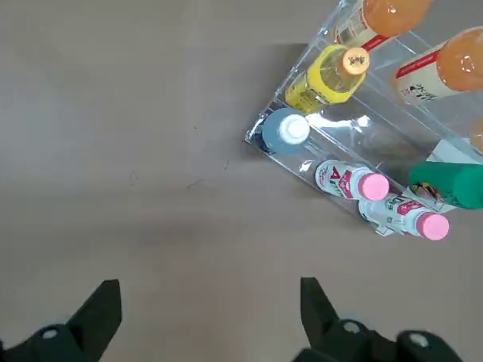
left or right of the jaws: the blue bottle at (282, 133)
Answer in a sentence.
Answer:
Aligning the TCP with the blue bottle at (282, 133) requires a shift to the right.
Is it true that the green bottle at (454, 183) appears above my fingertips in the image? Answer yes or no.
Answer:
Yes.
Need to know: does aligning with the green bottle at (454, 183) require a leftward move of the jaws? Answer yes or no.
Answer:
no
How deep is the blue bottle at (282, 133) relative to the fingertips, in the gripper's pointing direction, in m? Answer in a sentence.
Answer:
Measured along the approach axis, the fingertips are short of the blue bottle at (282, 133) by 0.263 metres.
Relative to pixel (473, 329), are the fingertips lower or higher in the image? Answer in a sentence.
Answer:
In the image, the fingertips appear higher than pixel (473, 329).
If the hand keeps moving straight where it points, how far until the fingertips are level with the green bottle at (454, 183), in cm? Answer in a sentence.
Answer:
For the fingertips to be even with the green bottle at (454, 183), the arm must advance 28.0 centimetres.
